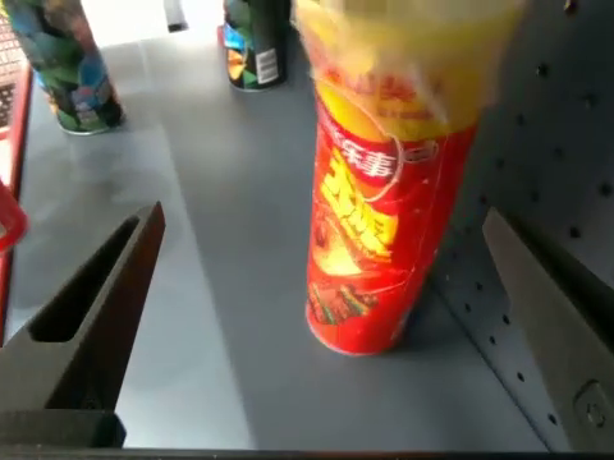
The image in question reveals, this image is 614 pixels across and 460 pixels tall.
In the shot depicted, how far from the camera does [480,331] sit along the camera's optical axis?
27.3 cm

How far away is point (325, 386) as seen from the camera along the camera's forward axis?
0.883 feet

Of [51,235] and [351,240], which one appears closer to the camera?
[351,240]

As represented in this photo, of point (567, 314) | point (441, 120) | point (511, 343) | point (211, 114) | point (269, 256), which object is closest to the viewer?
point (567, 314)

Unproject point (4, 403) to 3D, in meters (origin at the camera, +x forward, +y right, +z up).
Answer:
(0.063, -0.047, -0.027)

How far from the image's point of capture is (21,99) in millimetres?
473

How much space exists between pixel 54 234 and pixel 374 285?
0.909ft

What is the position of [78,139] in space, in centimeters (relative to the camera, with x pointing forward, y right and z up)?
(43.1, -23.8, 9.4)

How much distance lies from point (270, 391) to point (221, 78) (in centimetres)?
37.4

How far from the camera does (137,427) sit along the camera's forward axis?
0.825ft

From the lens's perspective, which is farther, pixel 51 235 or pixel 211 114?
pixel 211 114

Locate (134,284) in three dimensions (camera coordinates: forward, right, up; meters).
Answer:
(0.099, -0.041, -0.013)

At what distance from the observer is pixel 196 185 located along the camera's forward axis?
38.2cm

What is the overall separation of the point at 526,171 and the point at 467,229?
2.44 inches

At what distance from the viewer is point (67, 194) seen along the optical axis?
37.4cm

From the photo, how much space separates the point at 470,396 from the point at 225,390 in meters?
0.153

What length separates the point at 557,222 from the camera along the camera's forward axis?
19.4 centimetres

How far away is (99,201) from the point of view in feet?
1.212

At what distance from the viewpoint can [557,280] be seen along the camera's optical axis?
0.092 meters

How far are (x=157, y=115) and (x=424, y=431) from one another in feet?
1.286

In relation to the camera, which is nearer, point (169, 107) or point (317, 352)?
point (317, 352)

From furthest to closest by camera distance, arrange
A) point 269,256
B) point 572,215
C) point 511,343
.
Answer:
1. point 269,256
2. point 511,343
3. point 572,215

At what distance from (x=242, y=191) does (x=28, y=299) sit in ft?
0.606
